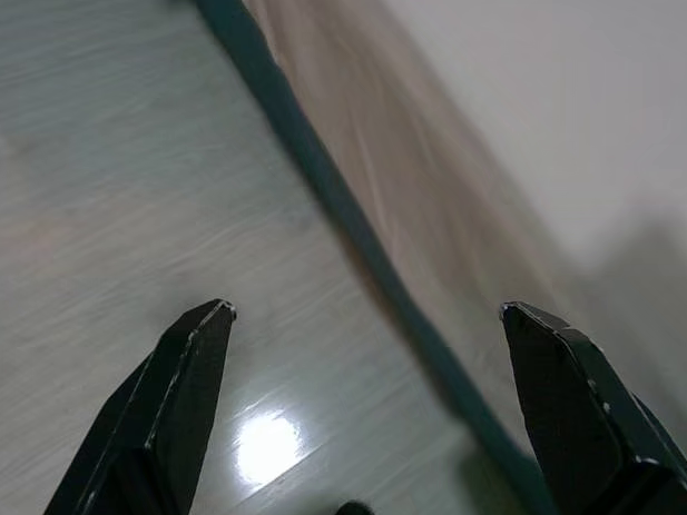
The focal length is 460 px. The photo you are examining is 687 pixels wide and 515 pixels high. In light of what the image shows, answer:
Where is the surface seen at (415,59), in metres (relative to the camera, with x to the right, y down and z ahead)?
(0.072, -0.197, 0.445)

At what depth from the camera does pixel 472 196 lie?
0.448 metres

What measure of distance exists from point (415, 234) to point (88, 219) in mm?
613

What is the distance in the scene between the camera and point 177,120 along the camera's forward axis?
884 millimetres

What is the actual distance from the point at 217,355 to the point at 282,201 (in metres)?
0.761

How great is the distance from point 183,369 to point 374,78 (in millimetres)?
476

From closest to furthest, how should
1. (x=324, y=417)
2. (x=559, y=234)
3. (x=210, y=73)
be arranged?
1. (x=559, y=234)
2. (x=324, y=417)
3. (x=210, y=73)

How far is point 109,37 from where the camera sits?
2.992 ft

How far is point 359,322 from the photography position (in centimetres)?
78.1

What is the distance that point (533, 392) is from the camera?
0.308 feet

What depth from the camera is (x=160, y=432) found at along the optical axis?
7.0cm

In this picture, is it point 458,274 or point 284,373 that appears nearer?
point 458,274

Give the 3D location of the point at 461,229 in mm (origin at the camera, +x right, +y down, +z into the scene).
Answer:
(125, -30, 480)

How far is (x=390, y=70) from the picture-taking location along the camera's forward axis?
475 millimetres

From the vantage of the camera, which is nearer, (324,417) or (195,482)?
(195,482)

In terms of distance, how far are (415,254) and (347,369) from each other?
0.916 feet

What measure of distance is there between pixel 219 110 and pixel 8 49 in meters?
0.424

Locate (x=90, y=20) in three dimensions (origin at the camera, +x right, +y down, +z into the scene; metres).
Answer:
(-0.520, -0.488, 0.915)

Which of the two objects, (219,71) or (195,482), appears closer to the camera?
(195,482)

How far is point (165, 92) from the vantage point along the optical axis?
897 millimetres

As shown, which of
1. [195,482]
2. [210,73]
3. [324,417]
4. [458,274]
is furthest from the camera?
[210,73]

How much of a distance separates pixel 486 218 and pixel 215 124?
63.8cm

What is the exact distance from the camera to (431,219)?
0.512 m
